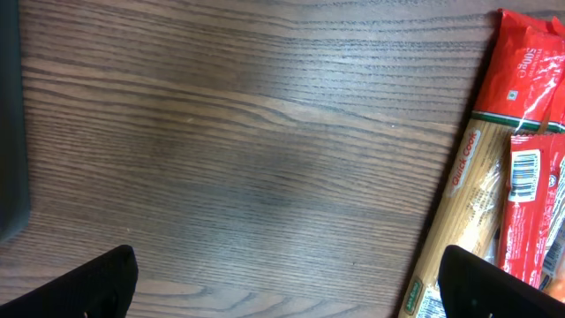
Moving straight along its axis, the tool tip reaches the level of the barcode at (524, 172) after 3.3 in.
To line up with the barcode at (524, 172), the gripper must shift right.
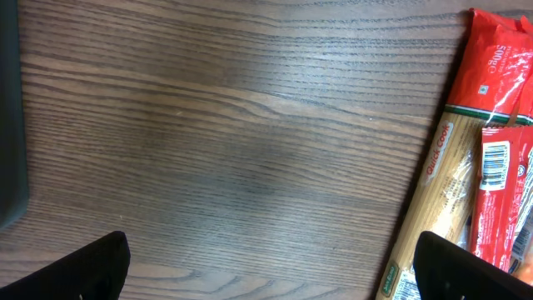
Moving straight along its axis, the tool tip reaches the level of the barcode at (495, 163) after 3.2 in.
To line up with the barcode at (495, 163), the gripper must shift right.
